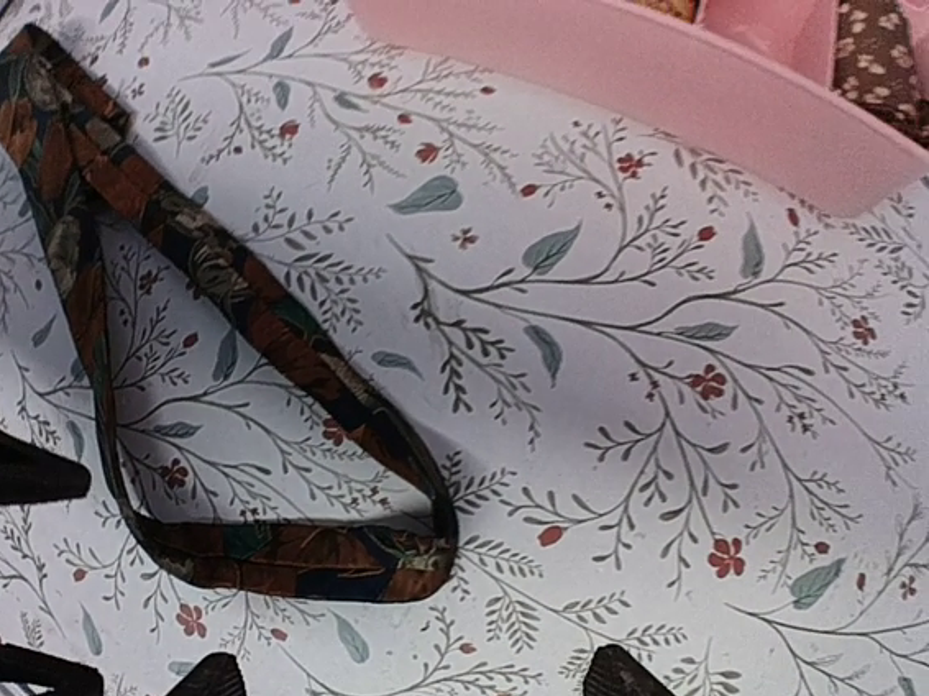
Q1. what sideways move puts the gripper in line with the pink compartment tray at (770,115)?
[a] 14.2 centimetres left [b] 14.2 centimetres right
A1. b

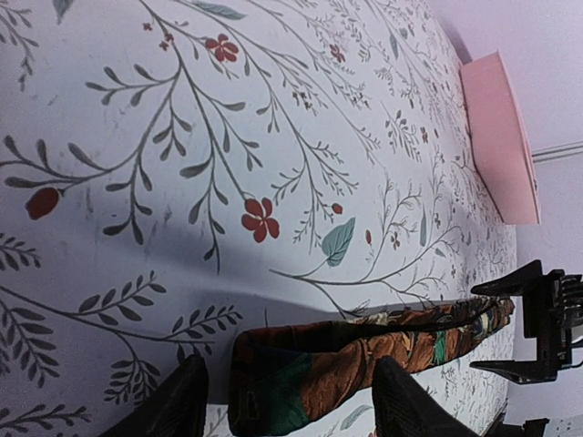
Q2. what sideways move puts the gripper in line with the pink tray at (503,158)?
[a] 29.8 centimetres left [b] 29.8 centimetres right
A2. b

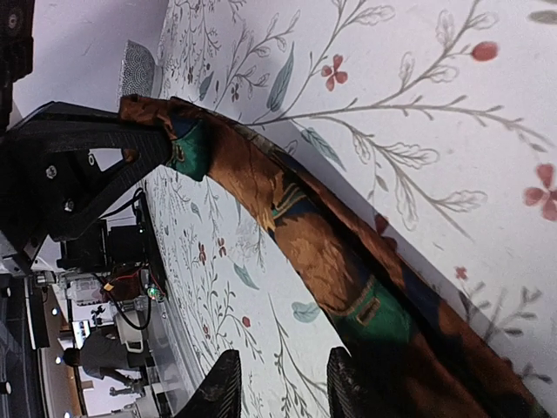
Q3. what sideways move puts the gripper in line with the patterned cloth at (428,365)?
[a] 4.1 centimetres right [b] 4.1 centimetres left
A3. a

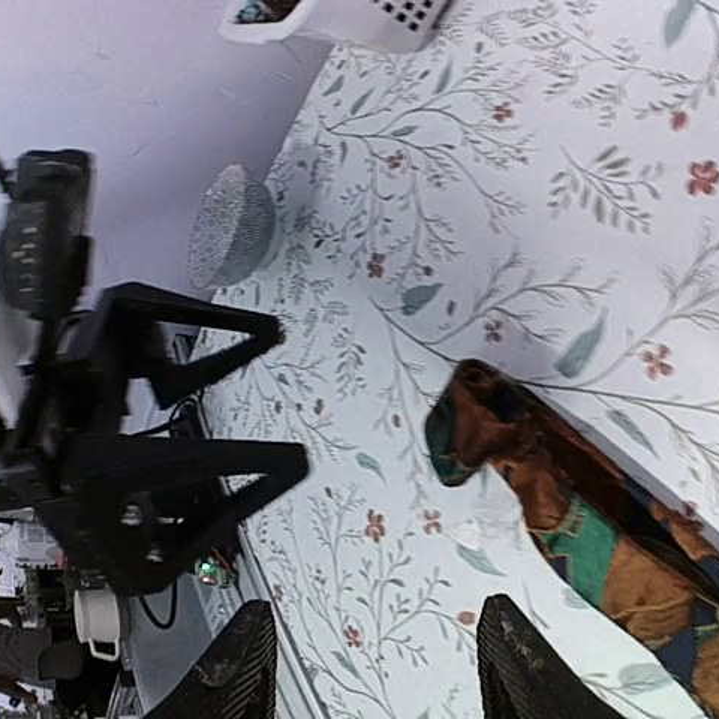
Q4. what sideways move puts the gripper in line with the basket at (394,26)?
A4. 1.7 centimetres right.

